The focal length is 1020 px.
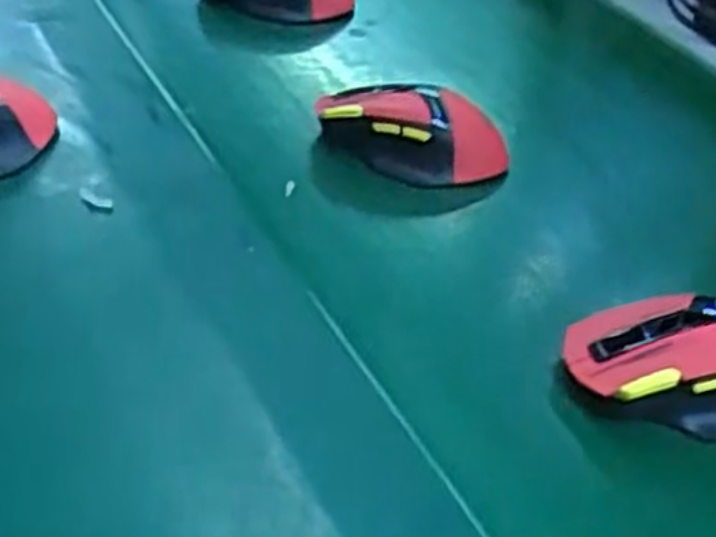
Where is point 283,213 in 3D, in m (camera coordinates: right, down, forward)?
(-0.041, -0.030, 0.557)

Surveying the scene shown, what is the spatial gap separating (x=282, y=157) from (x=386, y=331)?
0.527 feet

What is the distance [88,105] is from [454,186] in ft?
0.763

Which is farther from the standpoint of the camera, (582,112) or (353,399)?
(582,112)

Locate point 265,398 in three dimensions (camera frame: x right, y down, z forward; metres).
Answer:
(-0.041, 0.058, 0.455)

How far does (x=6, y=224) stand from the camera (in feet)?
1.789

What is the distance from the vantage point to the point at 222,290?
1.687ft

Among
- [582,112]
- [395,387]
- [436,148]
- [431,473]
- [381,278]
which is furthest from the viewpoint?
[582,112]

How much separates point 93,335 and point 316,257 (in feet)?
0.396

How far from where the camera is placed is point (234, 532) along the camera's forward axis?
1.270 ft

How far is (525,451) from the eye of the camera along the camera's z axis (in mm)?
451

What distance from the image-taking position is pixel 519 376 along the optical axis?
1.539 ft

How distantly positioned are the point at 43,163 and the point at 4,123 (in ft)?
0.096

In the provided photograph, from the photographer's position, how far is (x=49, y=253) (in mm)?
530

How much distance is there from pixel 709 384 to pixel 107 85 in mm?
406

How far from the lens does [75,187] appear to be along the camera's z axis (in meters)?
0.563

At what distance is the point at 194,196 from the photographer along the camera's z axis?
0.559 metres

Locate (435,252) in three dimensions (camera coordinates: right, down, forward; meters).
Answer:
(0.041, -0.009, 0.545)

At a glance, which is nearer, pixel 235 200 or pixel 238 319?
pixel 238 319

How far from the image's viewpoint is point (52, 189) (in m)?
0.562

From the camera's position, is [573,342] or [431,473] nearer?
[431,473]

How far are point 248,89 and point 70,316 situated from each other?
24.8 centimetres

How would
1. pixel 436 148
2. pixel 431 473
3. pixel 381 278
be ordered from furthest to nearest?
pixel 436 148 > pixel 381 278 > pixel 431 473
